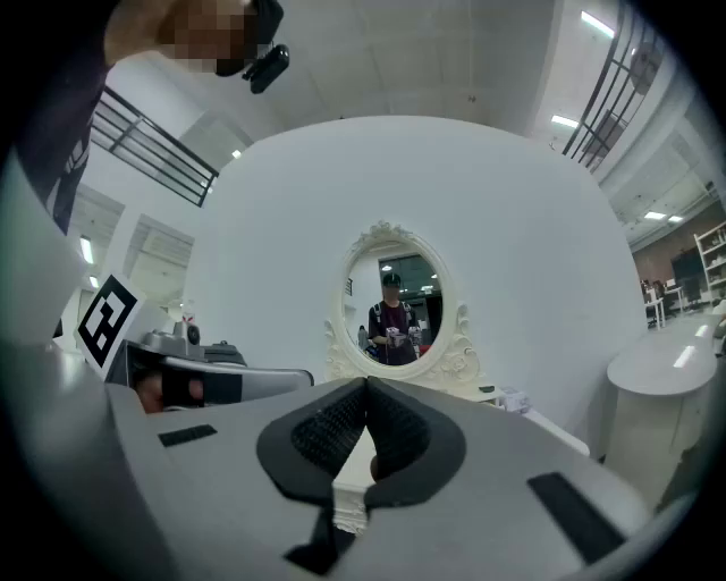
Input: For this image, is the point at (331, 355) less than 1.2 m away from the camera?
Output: yes
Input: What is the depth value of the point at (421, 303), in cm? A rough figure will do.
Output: approximately 74 cm
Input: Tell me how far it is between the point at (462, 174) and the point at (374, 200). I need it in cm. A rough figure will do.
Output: approximately 52 cm
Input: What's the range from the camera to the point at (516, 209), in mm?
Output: approximately 652 mm
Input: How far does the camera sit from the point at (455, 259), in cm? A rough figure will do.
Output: approximately 69 cm
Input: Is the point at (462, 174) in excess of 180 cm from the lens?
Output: no
